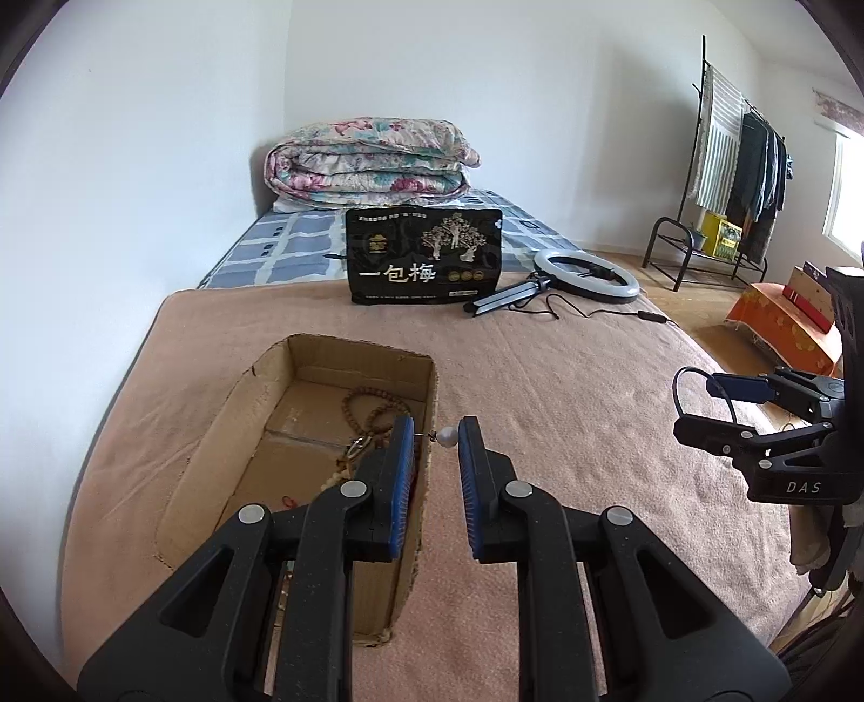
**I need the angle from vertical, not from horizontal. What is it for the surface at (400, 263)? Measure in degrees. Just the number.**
22

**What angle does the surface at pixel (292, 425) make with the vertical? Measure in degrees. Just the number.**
88

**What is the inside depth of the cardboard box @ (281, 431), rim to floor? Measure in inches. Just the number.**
2

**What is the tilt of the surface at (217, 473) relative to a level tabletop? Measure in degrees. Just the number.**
79

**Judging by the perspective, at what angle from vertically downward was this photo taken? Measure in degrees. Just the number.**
52

